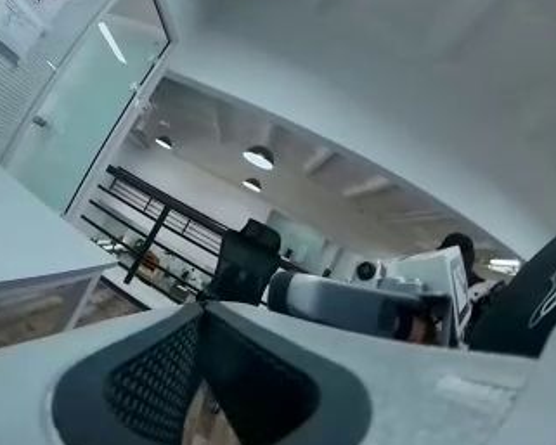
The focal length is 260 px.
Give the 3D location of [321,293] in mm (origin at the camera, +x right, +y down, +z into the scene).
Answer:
(25, 40, 153)

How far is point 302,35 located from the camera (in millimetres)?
2409

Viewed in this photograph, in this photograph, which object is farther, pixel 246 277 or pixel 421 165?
pixel 421 165

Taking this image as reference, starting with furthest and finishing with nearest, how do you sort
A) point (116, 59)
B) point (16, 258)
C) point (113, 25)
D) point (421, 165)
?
point (421, 165)
point (116, 59)
point (113, 25)
point (16, 258)

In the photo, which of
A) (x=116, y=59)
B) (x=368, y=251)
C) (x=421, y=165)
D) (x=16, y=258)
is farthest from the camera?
(x=368, y=251)

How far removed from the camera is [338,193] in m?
5.662

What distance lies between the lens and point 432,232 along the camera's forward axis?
5895mm

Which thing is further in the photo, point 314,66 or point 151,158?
point 151,158

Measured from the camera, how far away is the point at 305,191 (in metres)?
5.645

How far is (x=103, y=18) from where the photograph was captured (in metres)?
1.072

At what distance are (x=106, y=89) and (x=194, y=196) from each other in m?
3.668

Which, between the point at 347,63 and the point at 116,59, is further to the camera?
the point at 347,63

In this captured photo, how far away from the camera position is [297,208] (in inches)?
219.16

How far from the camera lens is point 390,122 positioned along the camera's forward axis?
2.495m

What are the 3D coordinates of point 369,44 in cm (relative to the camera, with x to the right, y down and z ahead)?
(112.0, -190.4, 252.5)

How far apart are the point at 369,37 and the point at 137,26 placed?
2460mm

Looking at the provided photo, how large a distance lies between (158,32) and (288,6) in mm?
1524

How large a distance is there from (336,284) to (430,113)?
3.149 metres

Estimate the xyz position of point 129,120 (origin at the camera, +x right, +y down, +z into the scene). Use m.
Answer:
(-1.365, -0.940, 2.033)

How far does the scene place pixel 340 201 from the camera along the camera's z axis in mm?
5746

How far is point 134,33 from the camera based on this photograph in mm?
1545

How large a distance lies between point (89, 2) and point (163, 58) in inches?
45.42

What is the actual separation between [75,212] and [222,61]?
2.082 m
